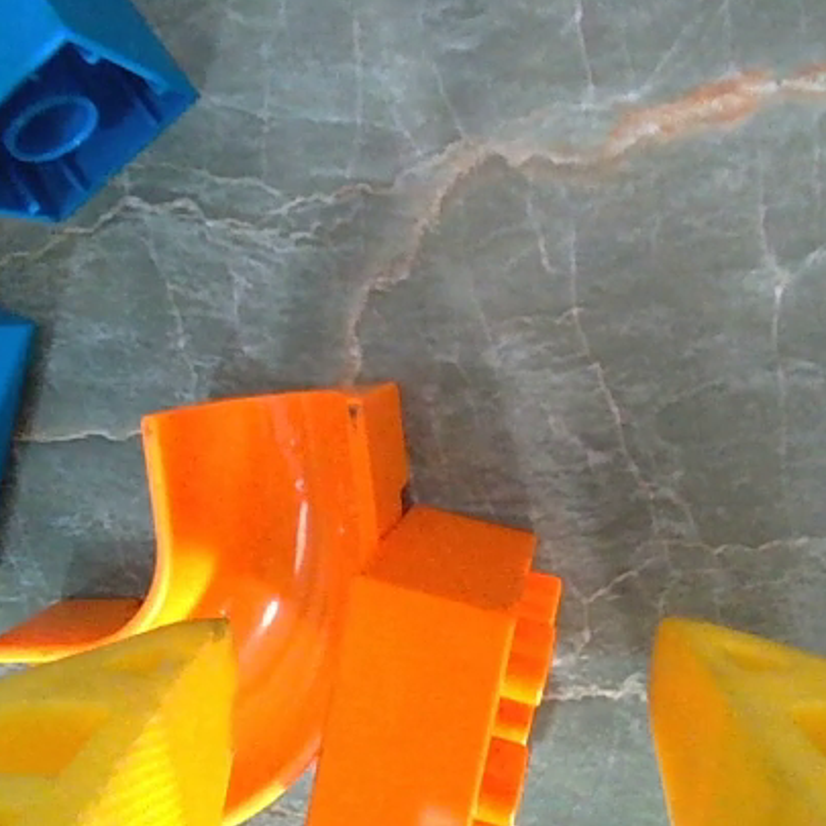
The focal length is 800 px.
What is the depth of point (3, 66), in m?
0.093
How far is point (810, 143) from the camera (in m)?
0.106
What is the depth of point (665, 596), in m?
0.114
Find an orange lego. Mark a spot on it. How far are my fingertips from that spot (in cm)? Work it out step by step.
Where the fingertips would meet: pixel (446, 658), depth ~ 9.3 cm
Orange lego: pixel (445, 651), depth ~ 8.7 cm
Forward = object depth - fingertip depth = 8.7 - 9.3 = -0.6 cm
Right of the fingertips ~ 0.0 cm
Down from the fingertips ~ -0.3 cm
Straight-line distance = sqrt(forward**2 + right**2 + down**2) = sqrt((-0.6)**2 + 0.0**2 + (-0.3)**2) = 0.7 cm
